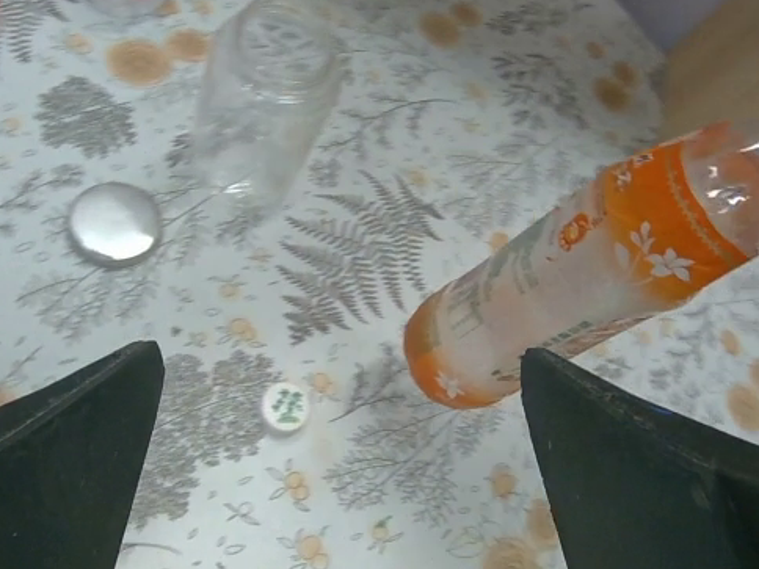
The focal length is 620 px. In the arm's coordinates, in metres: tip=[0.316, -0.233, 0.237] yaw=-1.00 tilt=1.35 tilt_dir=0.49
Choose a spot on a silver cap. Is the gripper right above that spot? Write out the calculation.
Silver cap: pixel (115, 221)
Spot straight below the gripper: (207, 486)
Gap right in the image ~ -0.072 m
Gap up in the image ~ 0.144 m
Image right, in the arm's axes = (cos(yaw), sin(yaw)) = (cos(-1.00), sin(-1.00)) = (0.540, -0.841)
Image up, in the arm's axes = (-sin(yaw), cos(yaw)) = (0.841, 0.540)
Move = gap right * image right + gap up * image up = -0.072 * (0.540, -0.841) + 0.144 * (0.841, 0.540) = (0.082, 0.138) m
Target = tip + move = (0.316, -0.233) + (0.082, 0.138) = (0.398, -0.095) m
Length of the move = sqrt(0.082**2 + 0.138**2) = 0.161 m
Lined up (within 0.02 m)? 0.161 >= 0.02, so no
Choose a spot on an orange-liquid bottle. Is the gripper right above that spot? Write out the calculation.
Orange-liquid bottle: pixel (679, 213)
Spot straight below the gripper: (207, 486)
Gap right in the image ~ 0.102 m
Gap up in the image ~ 0.053 m
Image right, in the arm's axes = (cos(yaw), sin(yaw)) = (cos(-1.00), sin(-1.00)) = (0.540, -0.841)
Image up, in the arm's axes = (-sin(yaw), cos(yaw)) = (0.841, 0.540)
Move = gap right * image right + gap up * image up = 0.102 * (0.540, -0.841) + 0.053 * (0.841, 0.540) = (0.100, -0.057) m
Target = tip + move = (0.316, -0.233) + (0.100, -0.057) = (0.416, -0.290) m
Length of the move = sqrt(0.100**2 + (-0.057)**2) = 0.115 m
Lined up (within 0.02 m)? 0.115 >= 0.02, so no
